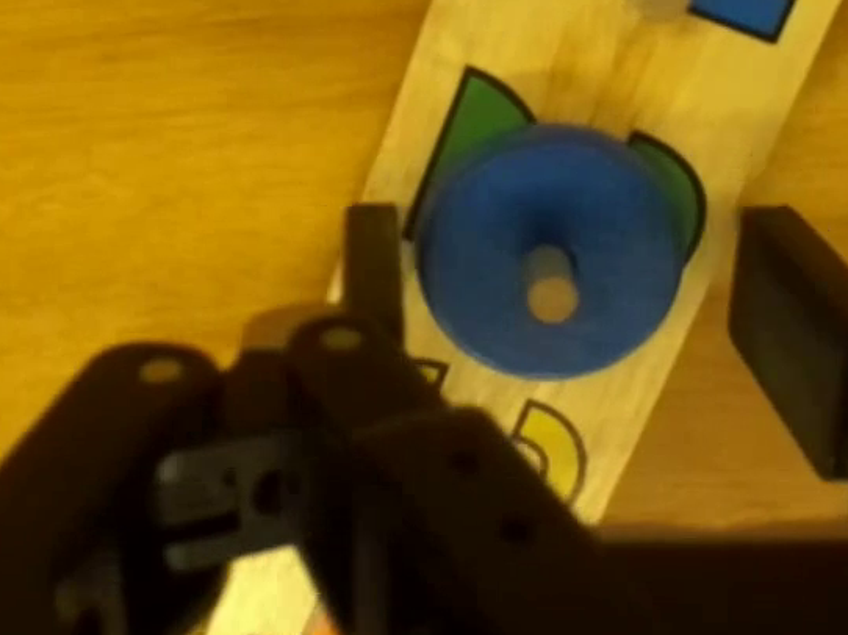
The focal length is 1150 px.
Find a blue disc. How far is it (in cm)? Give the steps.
Position in the image: (560, 193)
Opposite edges: (434, 314), (665, 198)
Size in the image = √((665 − 434)² + (314 − 198)²) = 258 px
True size ≈ 3.7 cm
Distance = focal length × true size ÷ size in the image = 1150 × 3.7 ÷ 258 = 16.5 cm
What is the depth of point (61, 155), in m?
0.190
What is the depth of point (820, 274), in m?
0.143
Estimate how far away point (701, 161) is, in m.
0.173
